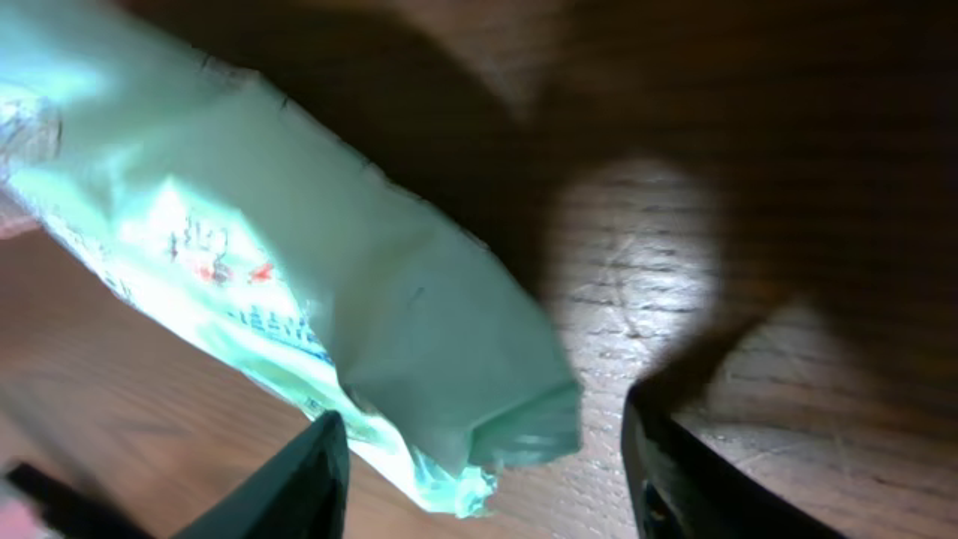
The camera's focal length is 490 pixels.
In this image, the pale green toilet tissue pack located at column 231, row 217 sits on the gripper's left.
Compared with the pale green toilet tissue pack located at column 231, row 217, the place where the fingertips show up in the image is lower.
